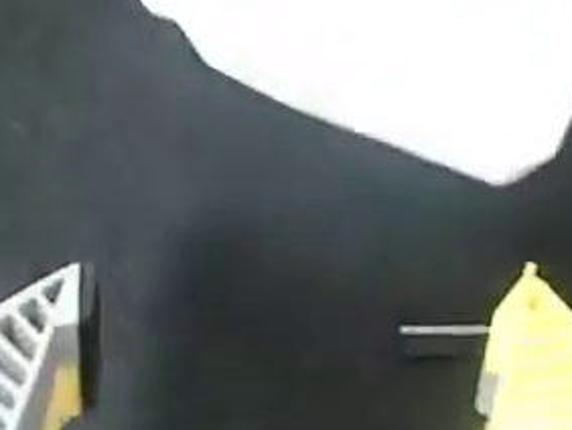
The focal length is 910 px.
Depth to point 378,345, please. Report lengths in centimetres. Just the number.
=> 16.0
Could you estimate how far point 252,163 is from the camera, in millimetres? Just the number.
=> 164
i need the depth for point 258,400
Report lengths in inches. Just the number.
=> 6.4
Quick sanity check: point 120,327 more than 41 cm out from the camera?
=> no
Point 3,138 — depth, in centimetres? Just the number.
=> 16.4
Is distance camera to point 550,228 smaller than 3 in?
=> no
